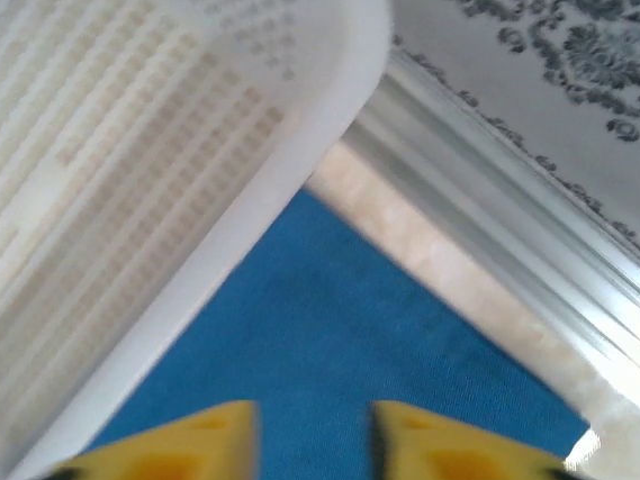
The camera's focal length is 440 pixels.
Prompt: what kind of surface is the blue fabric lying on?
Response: a pale, cream-coloured surface

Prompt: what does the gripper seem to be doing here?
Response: it looks like it's reaching toward the blue cloth, maybe to pick it up and put it in the basket.

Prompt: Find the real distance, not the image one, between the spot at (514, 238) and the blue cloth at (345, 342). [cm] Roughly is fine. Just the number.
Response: 11

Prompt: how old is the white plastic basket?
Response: can't tell from the photo

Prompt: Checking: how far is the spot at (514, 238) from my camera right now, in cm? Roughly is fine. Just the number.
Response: 23

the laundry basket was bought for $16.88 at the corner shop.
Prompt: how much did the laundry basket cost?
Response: $16.88

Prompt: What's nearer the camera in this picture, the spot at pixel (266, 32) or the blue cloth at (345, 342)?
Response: spot at pixel (266, 32)

